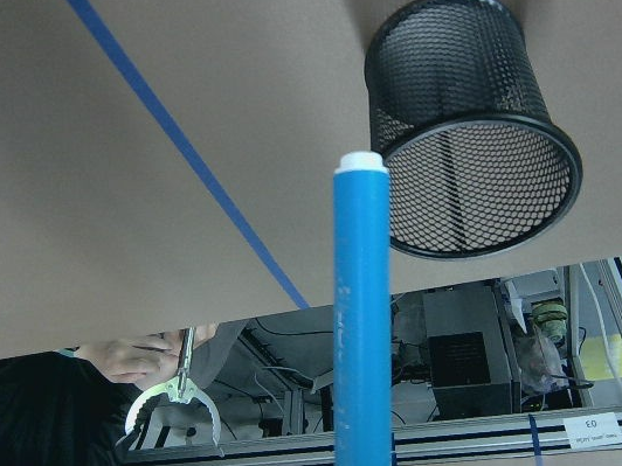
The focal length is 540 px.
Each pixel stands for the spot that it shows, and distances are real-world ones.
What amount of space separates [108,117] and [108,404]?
0.912m

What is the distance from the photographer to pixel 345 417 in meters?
0.135

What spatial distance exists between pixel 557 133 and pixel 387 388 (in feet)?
0.409

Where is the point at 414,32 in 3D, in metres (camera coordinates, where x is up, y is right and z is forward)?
(0.096, 0.049, 0.256)

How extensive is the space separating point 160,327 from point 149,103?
0.904 feet

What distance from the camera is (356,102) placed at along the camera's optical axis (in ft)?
1.022

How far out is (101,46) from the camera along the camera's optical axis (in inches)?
11.34

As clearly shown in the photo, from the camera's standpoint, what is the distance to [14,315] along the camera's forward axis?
52.3 cm

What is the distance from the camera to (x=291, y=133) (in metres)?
0.332

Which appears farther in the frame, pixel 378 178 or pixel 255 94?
pixel 255 94

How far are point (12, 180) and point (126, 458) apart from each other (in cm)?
96.8

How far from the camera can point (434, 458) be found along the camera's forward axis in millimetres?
980

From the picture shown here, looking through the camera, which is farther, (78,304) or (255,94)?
(78,304)

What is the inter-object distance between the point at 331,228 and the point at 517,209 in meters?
0.166

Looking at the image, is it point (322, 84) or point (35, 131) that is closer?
point (322, 84)

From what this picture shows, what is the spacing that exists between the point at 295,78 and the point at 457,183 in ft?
0.349

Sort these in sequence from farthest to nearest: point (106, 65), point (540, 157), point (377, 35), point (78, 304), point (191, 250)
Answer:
point (78, 304) → point (191, 250) → point (106, 65) → point (377, 35) → point (540, 157)

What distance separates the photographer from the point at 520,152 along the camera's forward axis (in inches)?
10.64

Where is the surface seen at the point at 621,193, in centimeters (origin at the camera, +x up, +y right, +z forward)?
(2.7, 21.0, 36.3)

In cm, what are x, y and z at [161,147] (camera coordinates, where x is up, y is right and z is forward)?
(5.4, -9.5, 34.5)

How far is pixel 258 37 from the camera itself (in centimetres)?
28.2

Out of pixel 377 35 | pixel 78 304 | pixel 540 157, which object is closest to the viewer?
pixel 540 157

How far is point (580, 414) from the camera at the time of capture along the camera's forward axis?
94.3 cm
